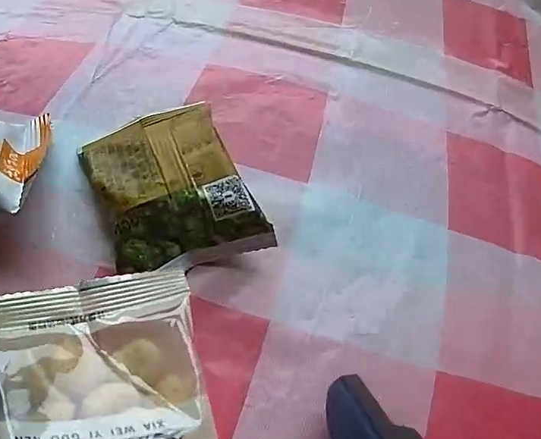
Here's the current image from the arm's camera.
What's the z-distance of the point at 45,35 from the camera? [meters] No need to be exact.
Maybe 0.21 meters.
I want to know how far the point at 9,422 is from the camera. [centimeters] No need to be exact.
Roughly 9 centimeters.
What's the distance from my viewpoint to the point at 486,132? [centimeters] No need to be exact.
Maybe 20 centimeters.
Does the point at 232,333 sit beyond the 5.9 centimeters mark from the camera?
Yes
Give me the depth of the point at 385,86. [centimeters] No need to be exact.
Estimated at 21 centimeters.
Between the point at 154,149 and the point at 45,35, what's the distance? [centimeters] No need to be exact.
It comes to 12 centimeters.
